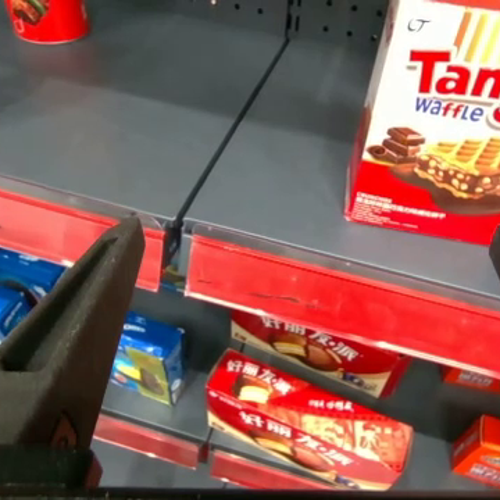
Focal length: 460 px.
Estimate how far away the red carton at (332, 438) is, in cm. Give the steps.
Physical span ≈ 23.7 cm
Edges: (208, 385), (403, 469)
Span in pixels = √((403 − 208)² + (469 − 385)²) = 212 px
Distance from the camera = focal length × physical span / span in pixels = 460 × 23.7 / 212 = 51.4 cm
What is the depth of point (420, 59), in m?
0.219
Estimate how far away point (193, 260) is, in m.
0.290
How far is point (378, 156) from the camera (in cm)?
26.3
